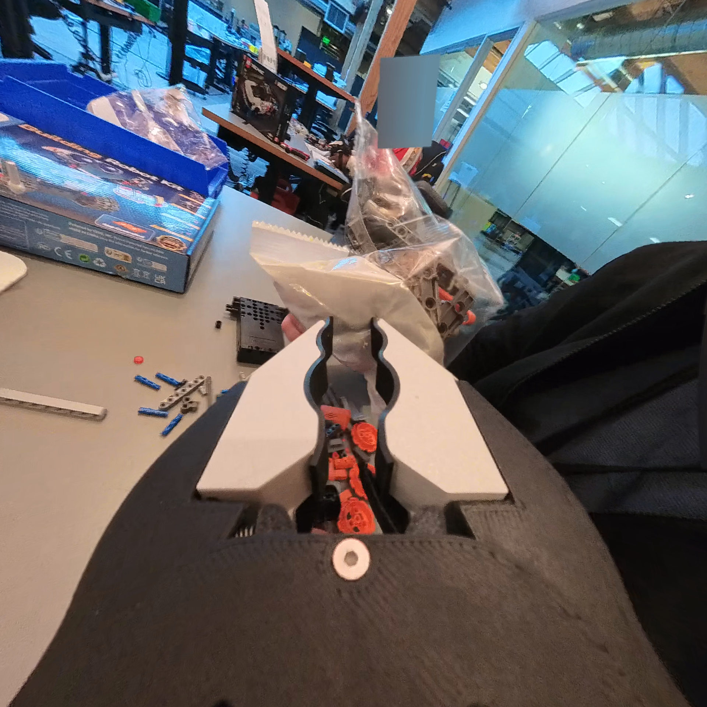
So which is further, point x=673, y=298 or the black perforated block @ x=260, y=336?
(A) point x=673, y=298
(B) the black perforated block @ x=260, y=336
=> B
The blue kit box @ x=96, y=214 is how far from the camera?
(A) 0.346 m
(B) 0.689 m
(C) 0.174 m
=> A
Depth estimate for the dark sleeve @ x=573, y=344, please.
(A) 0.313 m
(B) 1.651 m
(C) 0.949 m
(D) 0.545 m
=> A
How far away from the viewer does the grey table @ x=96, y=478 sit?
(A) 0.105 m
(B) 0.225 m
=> B
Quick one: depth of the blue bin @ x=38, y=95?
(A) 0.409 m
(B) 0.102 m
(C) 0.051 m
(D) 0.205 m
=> A
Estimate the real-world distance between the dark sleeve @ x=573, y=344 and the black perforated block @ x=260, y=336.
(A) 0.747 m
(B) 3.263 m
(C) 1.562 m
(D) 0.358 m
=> D
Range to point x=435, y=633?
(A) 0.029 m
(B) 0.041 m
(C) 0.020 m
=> B
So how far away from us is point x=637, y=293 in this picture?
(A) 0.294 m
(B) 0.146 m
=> A
